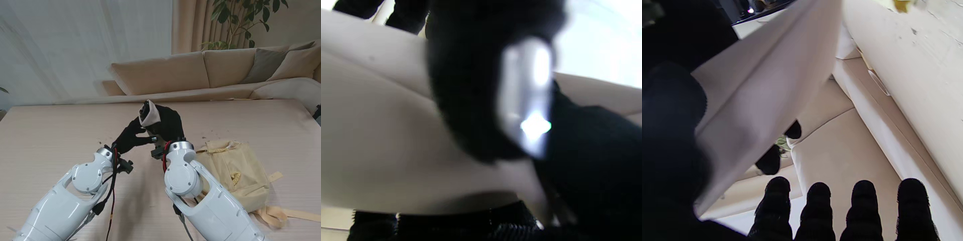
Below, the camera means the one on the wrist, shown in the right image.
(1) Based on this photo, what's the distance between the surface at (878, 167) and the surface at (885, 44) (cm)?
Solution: 30.4
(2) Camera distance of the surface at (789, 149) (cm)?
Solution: 52.2
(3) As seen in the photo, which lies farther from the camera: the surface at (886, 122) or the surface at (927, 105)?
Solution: surface at (886, 122)
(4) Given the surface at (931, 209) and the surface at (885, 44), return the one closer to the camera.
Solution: surface at (931, 209)
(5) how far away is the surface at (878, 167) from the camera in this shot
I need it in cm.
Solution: 43.8
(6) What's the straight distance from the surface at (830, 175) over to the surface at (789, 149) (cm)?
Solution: 13.0
